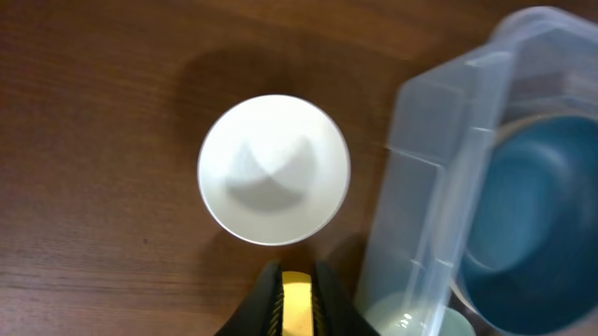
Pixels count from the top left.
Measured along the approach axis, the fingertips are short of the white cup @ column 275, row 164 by 18.8 centimeters.
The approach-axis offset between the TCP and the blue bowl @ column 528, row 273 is 16.5 centimeters.
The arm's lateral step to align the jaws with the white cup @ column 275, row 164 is 2.3 centimeters to the left.
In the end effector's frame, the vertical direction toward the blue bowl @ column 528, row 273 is down.
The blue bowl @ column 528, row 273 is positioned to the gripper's right.
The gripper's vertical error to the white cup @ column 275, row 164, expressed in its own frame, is 5.0 centimeters down.
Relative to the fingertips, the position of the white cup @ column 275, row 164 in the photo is higher.
